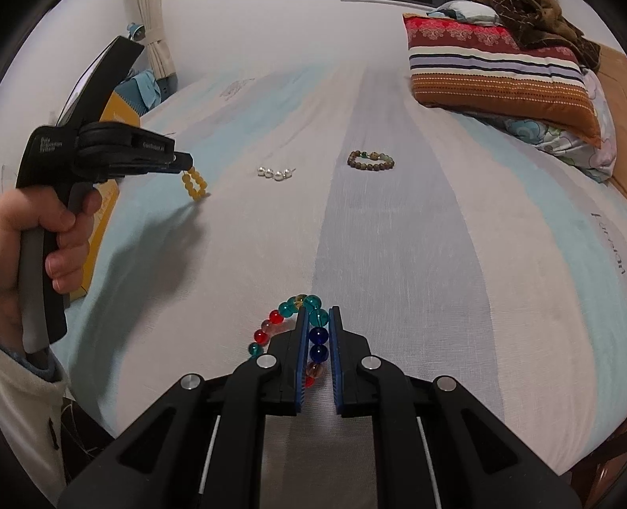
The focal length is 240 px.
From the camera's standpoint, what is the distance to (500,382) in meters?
0.116

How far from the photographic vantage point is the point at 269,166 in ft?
1.021

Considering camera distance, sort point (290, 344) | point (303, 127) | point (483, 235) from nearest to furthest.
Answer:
1. point (290, 344)
2. point (483, 235)
3. point (303, 127)

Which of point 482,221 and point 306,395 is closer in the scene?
point 306,395

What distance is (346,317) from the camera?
16.5 centimetres

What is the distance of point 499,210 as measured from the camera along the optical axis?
0.232 m

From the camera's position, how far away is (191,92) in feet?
2.952

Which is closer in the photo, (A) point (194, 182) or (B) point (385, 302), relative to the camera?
(B) point (385, 302)

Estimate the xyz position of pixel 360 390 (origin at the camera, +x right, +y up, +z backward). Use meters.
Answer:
(0.014, -0.042, -0.065)

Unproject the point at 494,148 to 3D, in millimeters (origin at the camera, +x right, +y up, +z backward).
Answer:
(394, 234, -386)

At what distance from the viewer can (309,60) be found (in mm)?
902

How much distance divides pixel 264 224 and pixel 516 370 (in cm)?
25.6

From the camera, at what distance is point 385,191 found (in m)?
0.260

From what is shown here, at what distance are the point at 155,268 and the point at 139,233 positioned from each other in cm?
7.8

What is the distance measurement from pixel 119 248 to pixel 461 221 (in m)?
0.395

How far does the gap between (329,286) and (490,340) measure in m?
0.134

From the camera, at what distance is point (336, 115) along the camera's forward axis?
49.4cm
